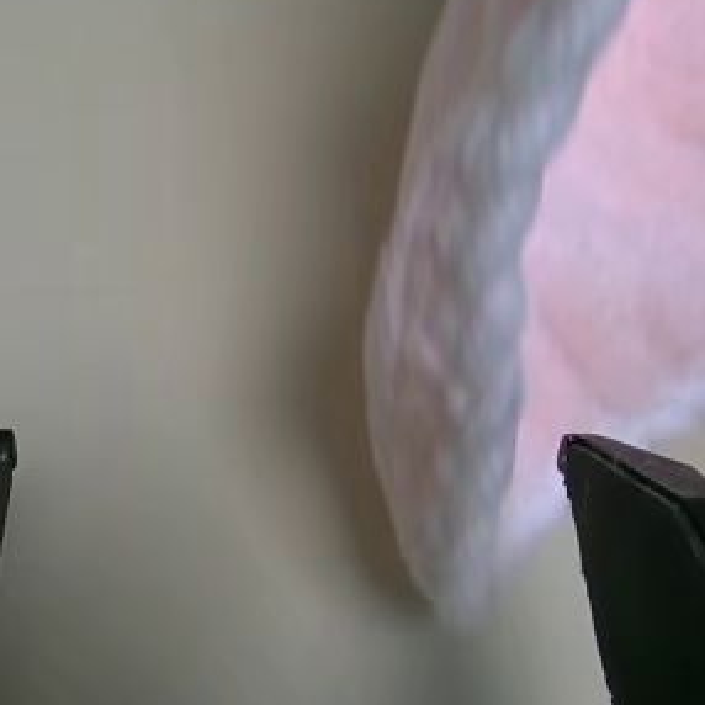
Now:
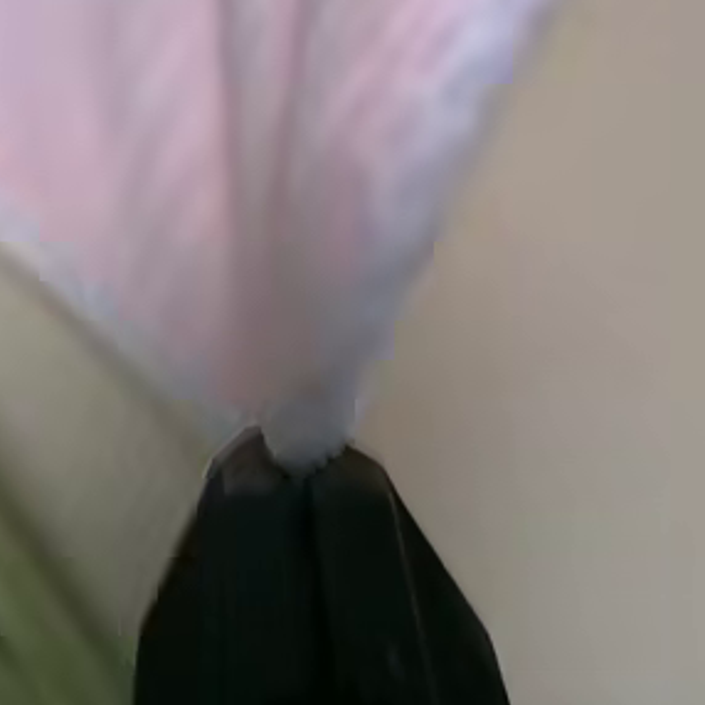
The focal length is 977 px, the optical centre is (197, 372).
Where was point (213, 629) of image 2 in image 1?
on the gripper
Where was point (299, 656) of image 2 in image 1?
on the gripper
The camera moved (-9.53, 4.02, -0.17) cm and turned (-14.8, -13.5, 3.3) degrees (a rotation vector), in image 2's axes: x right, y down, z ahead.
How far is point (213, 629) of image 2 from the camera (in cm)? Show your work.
Same point in image 1: it moves with the camera, so can't triangulate
Depth ≈ 8.4 cm
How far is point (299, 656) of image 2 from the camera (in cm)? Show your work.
Same point in image 1: it moves with the camera, so can't triangulate
Depth ≈ 8.1 cm
